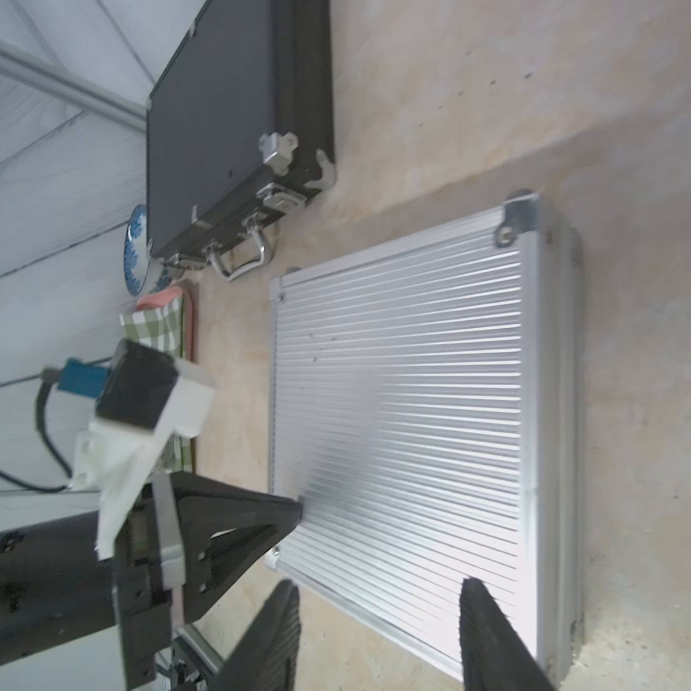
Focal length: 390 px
> Is the silver case @ (426,339) within 10 millimeters of the gripper's line of approach? Return a boolean.
False
> The gripper must shift which way to line up with the silver latch @ (276,145), left or right?
Left
> To get the tool pointing straight at the black case @ (246,80), which way do I go and by how much?
Left by 118 millimeters, up by 137 millimeters
> Compute the up-down displacement of the silver latch @ (276,145) from the gripper's pointing axis in the end effector's frame.
Up by 92 millimeters
